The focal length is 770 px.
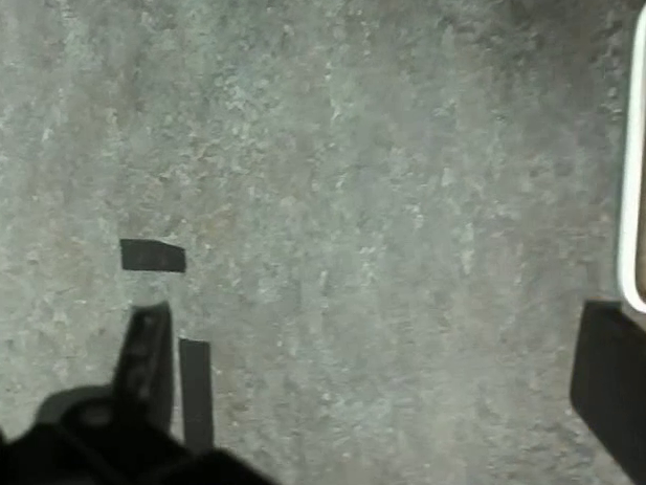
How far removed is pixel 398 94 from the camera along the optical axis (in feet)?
3.294

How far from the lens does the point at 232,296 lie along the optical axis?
3.673ft

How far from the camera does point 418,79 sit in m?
0.995

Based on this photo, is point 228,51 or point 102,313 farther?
point 102,313

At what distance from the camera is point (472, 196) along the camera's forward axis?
1.035 metres

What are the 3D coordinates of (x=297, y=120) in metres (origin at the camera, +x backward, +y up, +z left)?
(-1.029, 0.162, 0.035)

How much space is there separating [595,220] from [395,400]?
14.53 inches

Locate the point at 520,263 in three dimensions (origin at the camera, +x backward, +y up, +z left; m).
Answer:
(-1.055, -0.028, -0.257)

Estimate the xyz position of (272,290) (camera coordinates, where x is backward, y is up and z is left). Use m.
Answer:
(-1.109, -0.070, 0.074)

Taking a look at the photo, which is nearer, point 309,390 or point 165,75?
point 165,75

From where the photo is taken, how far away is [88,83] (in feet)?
3.414

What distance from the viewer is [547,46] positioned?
0.969 meters

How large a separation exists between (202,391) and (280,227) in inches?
11.67

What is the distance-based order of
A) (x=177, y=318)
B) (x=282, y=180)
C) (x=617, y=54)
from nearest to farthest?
(x=617, y=54)
(x=282, y=180)
(x=177, y=318)

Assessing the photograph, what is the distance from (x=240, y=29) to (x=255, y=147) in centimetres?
15.6

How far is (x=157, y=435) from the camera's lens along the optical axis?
10.9cm

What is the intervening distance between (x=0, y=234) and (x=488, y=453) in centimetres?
79.6

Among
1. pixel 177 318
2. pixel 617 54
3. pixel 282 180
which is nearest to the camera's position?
pixel 617 54

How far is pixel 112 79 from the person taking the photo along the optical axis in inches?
40.81

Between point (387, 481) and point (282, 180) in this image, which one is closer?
point (282, 180)

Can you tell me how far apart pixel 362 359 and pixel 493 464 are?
24.5 centimetres

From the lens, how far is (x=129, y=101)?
3.426 feet

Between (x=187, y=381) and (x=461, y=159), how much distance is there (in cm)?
52.4
